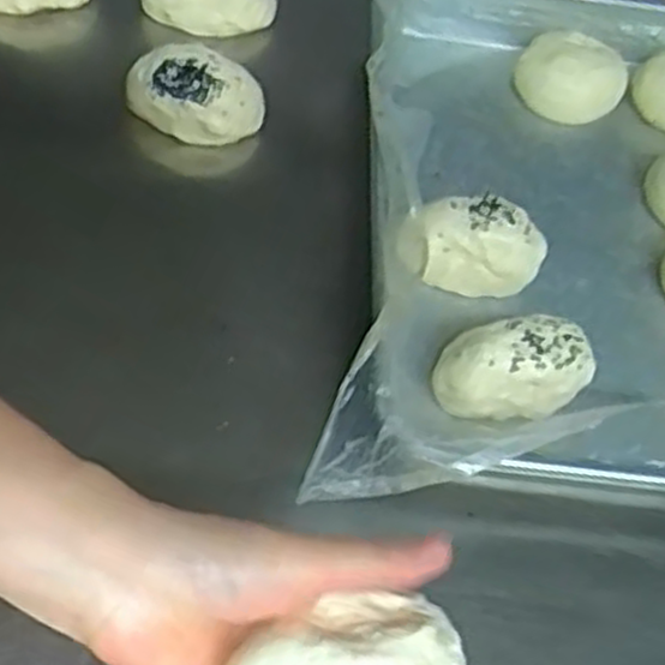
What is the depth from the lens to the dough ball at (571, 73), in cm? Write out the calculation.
Opposite edges: (512, 76), (629, 76)
Physical span across the view ~ 8.7 cm
Span in the image = 629 - 512 = 117 px
Focal length ~ 910 px
Distance from the camera = focal length * physical span / span in the image = 910 * 8.7 / 117 = 67.7 cm
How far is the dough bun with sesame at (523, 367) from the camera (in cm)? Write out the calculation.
Opposite edges: (430, 381), (595, 359)
Physical span across the view ~ 9.6 cm
Span in the image = sqrt((595 - 430)**2 + (381 - 359)**2) = 166 px
Distance from the camera = focal length * physical span / span in the image = 910 * 9.6 / 166 = 52.6 cm
